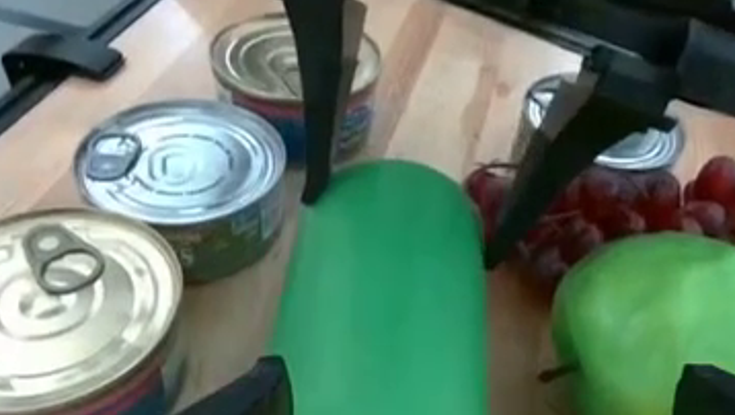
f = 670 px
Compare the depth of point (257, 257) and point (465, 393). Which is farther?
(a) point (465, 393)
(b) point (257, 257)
(b)

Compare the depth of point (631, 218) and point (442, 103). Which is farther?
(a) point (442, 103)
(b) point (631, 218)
(a)

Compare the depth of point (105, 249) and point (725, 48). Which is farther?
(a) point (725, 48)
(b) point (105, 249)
(b)

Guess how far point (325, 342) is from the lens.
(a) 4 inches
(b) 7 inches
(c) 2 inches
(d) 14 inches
(b)

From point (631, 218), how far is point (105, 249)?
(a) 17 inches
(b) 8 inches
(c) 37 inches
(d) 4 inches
(b)

